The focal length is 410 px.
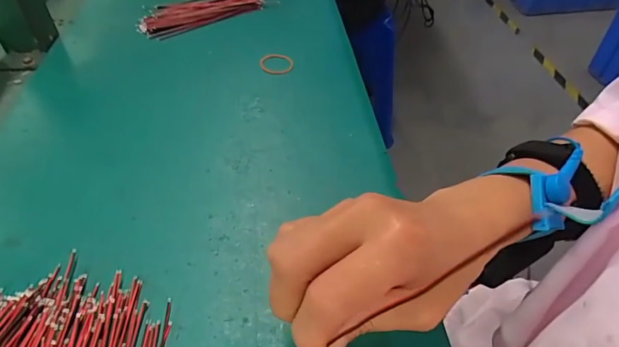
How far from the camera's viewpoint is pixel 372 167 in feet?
1.018

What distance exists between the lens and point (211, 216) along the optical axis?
0.280 meters

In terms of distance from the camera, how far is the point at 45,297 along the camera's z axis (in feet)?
0.766

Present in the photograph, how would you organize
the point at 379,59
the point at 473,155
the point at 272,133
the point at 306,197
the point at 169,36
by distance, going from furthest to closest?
the point at 473,155 → the point at 379,59 → the point at 169,36 → the point at 272,133 → the point at 306,197

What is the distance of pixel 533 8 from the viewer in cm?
210.9

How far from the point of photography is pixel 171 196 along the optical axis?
292 millimetres

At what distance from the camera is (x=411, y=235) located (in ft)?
0.505

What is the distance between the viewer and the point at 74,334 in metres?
0.212

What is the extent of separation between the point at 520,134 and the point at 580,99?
29.7 cm

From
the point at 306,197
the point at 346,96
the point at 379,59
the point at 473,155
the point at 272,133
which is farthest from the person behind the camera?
the point at 473,155

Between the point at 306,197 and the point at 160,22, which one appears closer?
the point at 306,197

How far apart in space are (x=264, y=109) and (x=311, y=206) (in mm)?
112

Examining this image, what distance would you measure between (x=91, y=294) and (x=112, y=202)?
0.074 meters

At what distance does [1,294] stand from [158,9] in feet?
1.201

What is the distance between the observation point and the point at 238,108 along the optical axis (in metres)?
0.359

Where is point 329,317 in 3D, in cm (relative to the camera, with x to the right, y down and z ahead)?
(0.7, 5.1, 14.7)

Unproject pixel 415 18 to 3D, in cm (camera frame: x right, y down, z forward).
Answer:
(30.1, -43.8, 117.2)

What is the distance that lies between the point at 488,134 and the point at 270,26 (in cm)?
124.7

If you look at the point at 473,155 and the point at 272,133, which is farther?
the point at 473,155

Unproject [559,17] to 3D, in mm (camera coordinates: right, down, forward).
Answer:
(1272, -797, 2111)

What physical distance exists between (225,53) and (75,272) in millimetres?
254

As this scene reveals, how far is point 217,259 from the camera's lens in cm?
25.7

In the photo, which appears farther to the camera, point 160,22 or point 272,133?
point 160,22
